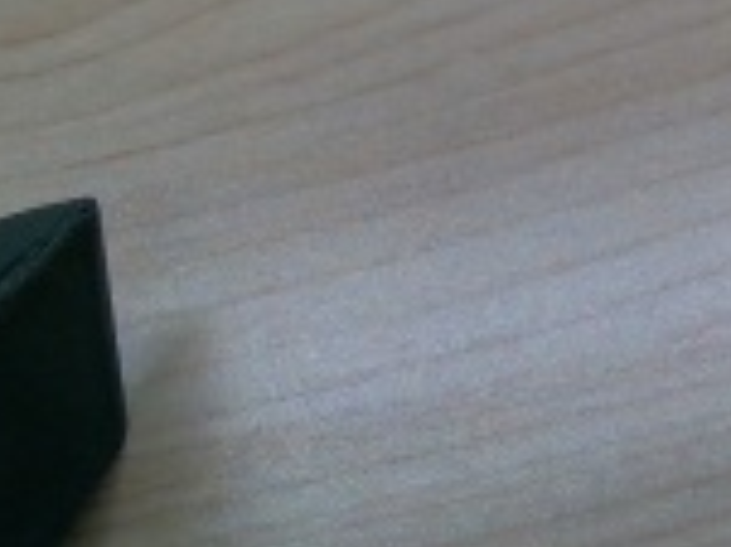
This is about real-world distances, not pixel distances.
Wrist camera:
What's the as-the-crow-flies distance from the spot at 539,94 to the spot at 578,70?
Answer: 0.2 in
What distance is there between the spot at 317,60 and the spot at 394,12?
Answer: 0.4 in
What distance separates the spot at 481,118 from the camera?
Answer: 4.3 in
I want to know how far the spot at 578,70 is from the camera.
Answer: 4.3 in
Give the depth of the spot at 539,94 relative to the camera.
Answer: 4.3 in
